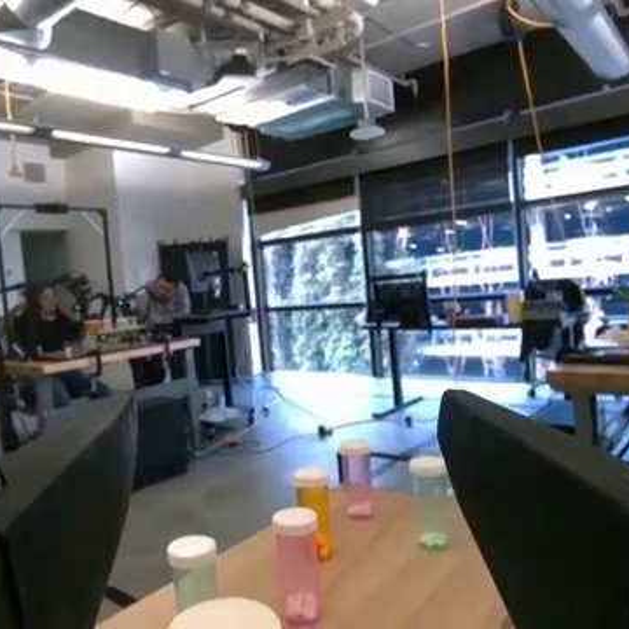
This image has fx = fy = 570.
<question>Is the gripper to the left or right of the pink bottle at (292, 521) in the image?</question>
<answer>left</answer>
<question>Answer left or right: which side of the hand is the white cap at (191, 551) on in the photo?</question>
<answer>left</answer>
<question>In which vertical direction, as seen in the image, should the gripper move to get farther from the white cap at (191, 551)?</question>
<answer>up</answer>
